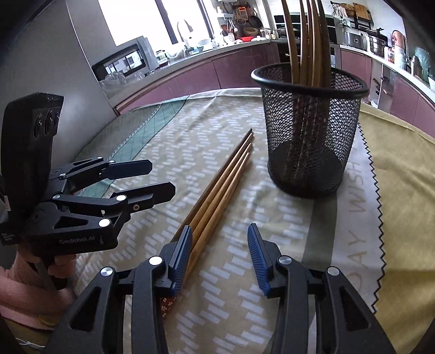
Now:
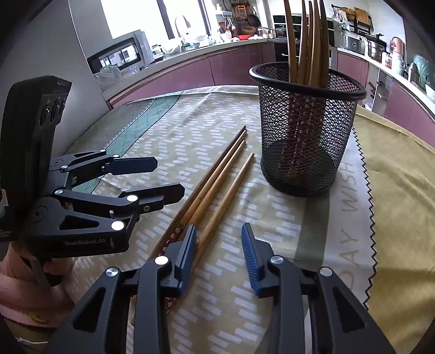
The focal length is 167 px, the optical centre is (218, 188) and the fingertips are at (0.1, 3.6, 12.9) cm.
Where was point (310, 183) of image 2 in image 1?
[317, 184]
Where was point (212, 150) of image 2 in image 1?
[219, 154]
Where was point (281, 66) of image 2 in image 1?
[283, 67]
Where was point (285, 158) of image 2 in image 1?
[291, 160]
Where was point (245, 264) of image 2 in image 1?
[253, 267]
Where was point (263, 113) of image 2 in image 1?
[267, 115]
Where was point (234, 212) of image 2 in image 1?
[242, 216]
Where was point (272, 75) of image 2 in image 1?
[274, 77]
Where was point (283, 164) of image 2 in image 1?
[289, 166]
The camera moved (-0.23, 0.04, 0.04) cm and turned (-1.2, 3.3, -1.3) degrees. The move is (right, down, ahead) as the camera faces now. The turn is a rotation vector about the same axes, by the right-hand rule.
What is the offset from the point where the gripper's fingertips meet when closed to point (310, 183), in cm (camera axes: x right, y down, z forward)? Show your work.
Match in image 1: (317, 184)
Lens distortion: too large to triangulate
Depth ≈ 12.3 cm
Right of the camera ≈ 7.6 cm
Down from the camera ≈ -0.4 cm
From the fingertips = (right, down, depth) − fingertips = (7.6, -0.4, 12.3) − (0.1, 3.6, 12.9) = (7.5, -4.0, -0.6) cm
Between the fingers? no
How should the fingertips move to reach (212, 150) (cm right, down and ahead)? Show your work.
Match in image 1: (219, 154)
Lens distortion: small
Corrected for the turn = (219, 154) rotated by (1.2, -3.3, 1.3) degrees = (210, 150)
Parallax in x = 210 − 212 = -2 px, too small to triangulate
Depth ≈ 19.7 cm
Right of the camera = (x − centre x) × depth / focal length = (212 − 218) × 19.7 / 167 = -0.7 cm
Down from the camera = (y − centre y) × depth / focal length = (150 − 188) × 19.7 / 167 = -4.5 cm
From the fingertips = (right, down, depth) − fingertips = (-0.7, -4.5, 19.7) − (0.1, 3.6, 12.9) = (-0.8, -8.1, 6.8) cm
Between the fingers? no
